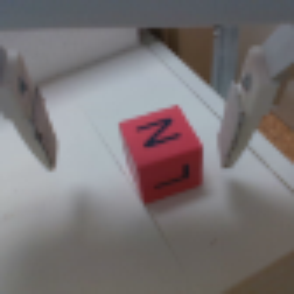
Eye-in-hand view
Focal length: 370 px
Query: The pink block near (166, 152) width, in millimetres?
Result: 36 millimetres.
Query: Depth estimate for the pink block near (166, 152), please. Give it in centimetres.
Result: 17.8 centimetres.
